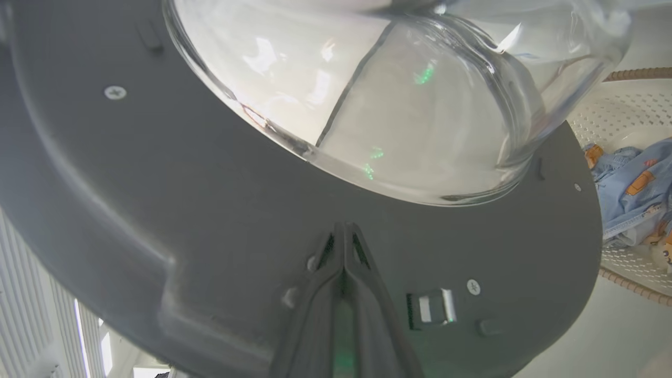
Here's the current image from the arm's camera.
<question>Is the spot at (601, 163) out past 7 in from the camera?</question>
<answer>Yes</answer>
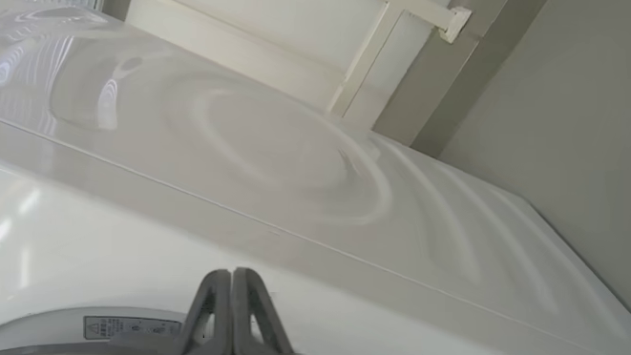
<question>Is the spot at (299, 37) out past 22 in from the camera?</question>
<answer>Yes</answer>
